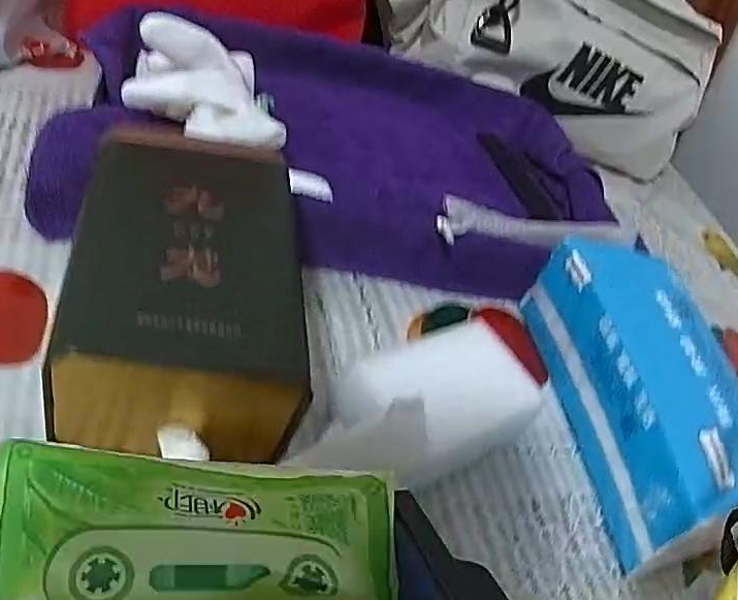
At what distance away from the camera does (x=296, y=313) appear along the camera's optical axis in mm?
199

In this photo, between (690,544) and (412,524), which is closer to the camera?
(412,524)

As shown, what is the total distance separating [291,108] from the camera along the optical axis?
410 millimetres

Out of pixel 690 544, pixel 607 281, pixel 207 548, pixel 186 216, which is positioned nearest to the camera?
pixel 207 548

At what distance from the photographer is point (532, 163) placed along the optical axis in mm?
473

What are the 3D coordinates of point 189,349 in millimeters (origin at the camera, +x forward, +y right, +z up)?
(173, -50, -14)

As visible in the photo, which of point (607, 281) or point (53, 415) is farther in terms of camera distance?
point (607, 281)

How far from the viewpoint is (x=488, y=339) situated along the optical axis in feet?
0.902

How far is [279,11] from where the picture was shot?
1.414 ft

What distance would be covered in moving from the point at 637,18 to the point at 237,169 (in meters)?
0.443

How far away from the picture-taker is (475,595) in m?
0.086

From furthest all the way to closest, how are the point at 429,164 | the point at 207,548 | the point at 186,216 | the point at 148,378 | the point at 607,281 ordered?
the point at 429,164 → the point at 607,281 → the point at 186,216 → the point at 148,378 → the point at 207,548

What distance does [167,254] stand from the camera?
19.4 cm

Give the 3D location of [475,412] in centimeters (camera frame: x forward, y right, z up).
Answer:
(24.2, 4.2, -4.2)

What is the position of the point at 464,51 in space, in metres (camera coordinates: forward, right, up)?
(0.471, 0.084, 0.192)

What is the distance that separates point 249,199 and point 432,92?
29.1 cm

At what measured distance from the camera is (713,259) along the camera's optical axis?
1.746 ft

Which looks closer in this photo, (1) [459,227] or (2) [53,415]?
(2) [53,415]

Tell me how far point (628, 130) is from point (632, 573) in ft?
1.336

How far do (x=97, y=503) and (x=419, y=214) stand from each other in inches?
9.56

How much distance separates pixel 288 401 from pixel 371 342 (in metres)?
0.107

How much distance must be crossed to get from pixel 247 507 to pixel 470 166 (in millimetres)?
381

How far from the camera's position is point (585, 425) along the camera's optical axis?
29.2cm
